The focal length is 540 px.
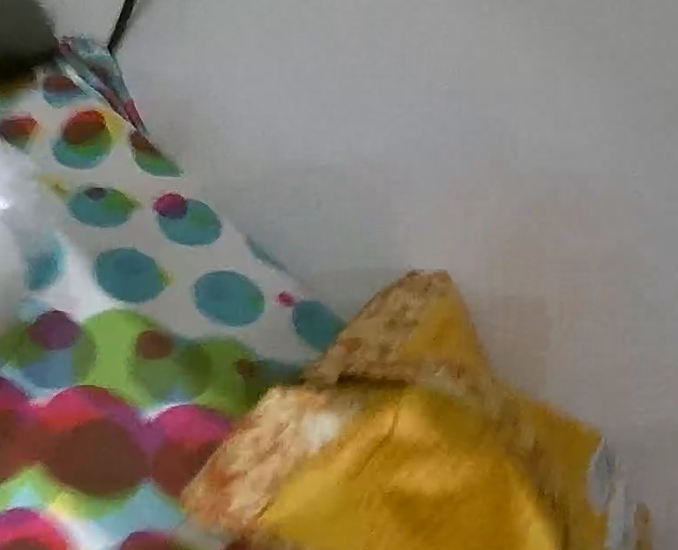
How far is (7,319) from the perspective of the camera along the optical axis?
0.119 m

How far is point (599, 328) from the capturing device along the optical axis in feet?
0.569

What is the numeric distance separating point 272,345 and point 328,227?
0.073 m

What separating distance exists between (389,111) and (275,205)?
5.5 cm

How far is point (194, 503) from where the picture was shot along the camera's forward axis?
0.104 meters

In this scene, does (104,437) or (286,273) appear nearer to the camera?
(104,437)

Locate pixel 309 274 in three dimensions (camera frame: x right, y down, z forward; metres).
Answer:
(-0.010, 0.000, 0.187)

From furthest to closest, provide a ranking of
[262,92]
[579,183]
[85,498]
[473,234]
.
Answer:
[262,92] > [473,234] > [579,183] > [85,498]

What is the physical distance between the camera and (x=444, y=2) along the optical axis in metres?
0.169

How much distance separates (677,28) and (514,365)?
0.445ft

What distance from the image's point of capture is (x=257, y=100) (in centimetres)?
21.6

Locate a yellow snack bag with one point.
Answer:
[439, 526]

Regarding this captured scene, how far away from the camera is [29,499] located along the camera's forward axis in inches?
3.59

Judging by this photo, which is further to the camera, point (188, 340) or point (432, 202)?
point (432, 202)

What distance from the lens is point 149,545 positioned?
0.097m

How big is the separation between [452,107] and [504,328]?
83 millimetres

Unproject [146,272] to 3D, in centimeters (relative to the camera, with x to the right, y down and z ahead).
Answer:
(-5.6, -0.3, 15.2)

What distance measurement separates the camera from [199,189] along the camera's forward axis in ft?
0.632
